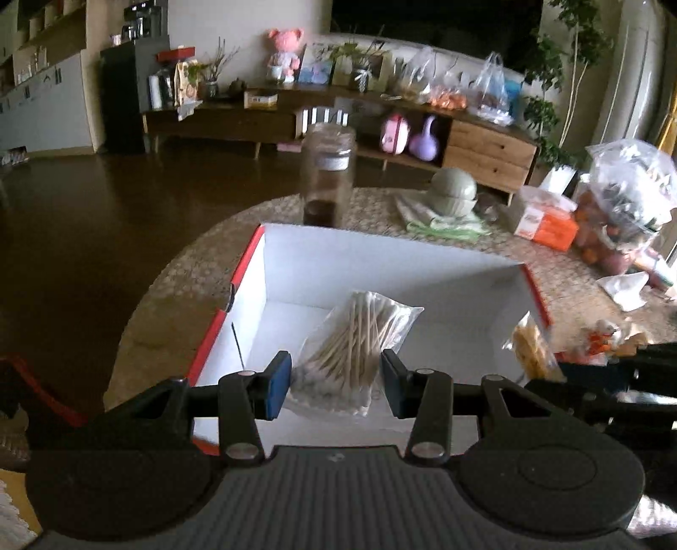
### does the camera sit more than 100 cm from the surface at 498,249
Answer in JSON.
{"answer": false}

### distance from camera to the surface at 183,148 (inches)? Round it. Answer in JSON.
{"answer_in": 78}

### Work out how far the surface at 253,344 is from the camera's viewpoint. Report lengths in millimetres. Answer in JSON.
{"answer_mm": 317}

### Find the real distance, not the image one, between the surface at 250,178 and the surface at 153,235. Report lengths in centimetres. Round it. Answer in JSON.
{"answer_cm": 65}

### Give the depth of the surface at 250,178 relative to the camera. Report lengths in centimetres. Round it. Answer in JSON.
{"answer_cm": 169}

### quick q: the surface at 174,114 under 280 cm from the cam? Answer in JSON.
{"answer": true}

